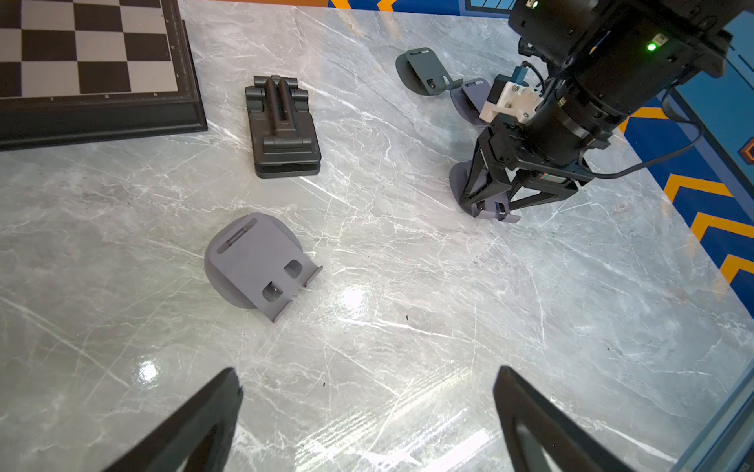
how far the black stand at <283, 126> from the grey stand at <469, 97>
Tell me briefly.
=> 28.7 centimetres
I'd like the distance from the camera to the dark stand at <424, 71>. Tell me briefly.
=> Roughly 39.4 centimetres from the viewpoint.
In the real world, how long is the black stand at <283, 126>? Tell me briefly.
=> Around 11.3 centimetres, longest side.
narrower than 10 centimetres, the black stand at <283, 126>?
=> Yes
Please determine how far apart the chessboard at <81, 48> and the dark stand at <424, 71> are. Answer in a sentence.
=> The distance is about 38.2 centimetres.
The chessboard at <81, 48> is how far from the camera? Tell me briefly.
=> Depth: 23.6 centimetres.
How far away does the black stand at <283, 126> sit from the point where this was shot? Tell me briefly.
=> Depth: 27.2 centimetres.
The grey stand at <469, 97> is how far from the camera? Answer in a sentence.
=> It's about 40.1 centimetres away.
